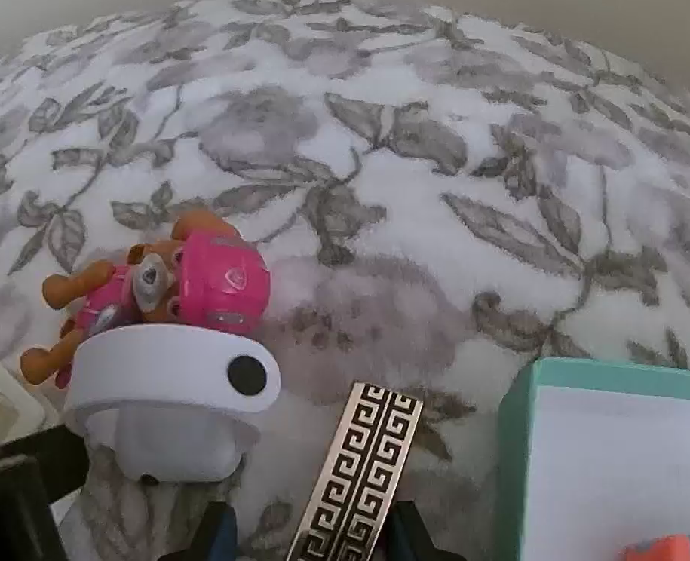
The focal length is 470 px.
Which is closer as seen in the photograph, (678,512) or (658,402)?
(678,512)

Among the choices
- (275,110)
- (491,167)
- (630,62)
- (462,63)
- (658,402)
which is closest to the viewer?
(658,402)

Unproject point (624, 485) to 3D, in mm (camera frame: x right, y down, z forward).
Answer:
(88, 56, 113)

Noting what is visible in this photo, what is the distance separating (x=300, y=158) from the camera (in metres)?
0.20

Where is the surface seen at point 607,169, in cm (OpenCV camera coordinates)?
(12.3, -5.9, 19.2)

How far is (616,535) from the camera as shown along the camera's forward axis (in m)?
0.10

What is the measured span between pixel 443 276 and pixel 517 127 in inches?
4.24

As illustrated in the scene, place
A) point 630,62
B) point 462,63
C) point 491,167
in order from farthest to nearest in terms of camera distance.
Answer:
point 630,62
point 462,63
point 491,167

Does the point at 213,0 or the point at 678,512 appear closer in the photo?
the point at 678,512

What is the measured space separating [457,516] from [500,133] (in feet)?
0.54

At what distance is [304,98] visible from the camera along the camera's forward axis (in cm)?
22.3

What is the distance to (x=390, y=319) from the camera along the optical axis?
149 millimetres

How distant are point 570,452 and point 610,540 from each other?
0.099 ft

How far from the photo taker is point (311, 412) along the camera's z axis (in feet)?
0.43

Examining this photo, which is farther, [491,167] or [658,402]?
[491,167]

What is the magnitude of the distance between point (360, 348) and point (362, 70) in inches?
6.80

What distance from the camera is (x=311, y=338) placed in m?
0.15

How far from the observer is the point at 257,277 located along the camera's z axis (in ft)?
0.43

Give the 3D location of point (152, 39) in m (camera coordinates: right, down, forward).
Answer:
(-0.137, -0.193, 0.300)

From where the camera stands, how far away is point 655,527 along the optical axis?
105mm

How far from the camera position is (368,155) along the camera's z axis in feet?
0.64

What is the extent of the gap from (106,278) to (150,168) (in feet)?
0.28

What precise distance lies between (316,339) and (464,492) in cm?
6.5
